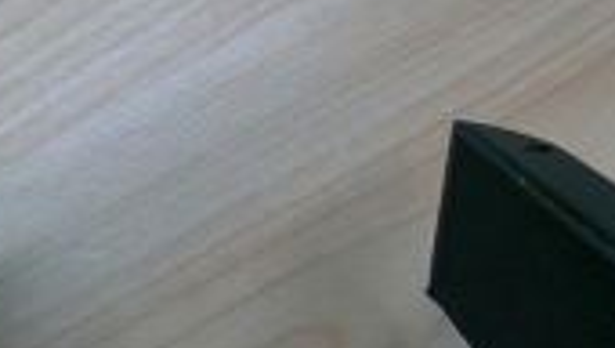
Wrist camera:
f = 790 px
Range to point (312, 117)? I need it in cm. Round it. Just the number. 13
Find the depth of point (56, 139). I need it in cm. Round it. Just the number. 12
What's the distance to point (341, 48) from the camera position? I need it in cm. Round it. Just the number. 14
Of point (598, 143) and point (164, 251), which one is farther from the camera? point (598, 143)
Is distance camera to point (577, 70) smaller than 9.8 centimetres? No.
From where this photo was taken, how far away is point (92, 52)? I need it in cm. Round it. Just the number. 13
